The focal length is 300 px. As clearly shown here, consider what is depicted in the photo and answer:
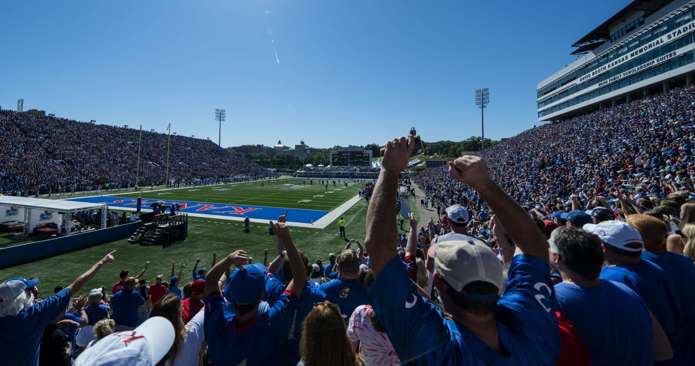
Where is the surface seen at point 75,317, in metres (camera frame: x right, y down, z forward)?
(-4.01, 1.98, 4.46)

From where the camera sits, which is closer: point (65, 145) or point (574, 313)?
point (574, 313)

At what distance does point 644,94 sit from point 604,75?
21.2ft

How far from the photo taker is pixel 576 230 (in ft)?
6.37

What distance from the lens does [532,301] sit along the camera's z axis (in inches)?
53.9

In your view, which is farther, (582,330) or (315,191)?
(315,191)

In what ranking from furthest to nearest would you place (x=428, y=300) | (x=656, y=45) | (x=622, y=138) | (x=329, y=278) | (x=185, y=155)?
(x=185, y=155) > (x=656, y=45) > (x=622, y=138) > (x=329, y=278) > (x=428, y=300)

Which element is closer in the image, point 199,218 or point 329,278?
point 329,278

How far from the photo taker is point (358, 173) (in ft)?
257

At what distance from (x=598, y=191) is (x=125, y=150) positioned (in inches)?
2549

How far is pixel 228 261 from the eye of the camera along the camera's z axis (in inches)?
104

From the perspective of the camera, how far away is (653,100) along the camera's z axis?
26656 mm

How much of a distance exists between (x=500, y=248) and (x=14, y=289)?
4.49m

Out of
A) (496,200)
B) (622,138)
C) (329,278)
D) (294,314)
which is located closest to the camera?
(496,200)

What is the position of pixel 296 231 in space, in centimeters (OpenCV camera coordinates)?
(-320, 307, 1897)

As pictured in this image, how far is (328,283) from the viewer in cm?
320

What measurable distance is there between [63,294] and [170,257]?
12.4 meters

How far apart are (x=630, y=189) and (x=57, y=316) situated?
49.6 feet

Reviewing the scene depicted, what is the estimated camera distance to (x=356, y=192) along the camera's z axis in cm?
4147

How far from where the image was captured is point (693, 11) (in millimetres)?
26375

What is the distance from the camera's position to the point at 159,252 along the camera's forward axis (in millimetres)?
14617

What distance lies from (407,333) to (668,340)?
6.04 feet

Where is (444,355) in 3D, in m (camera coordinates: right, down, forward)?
(0.38, 0.67, 1.18)
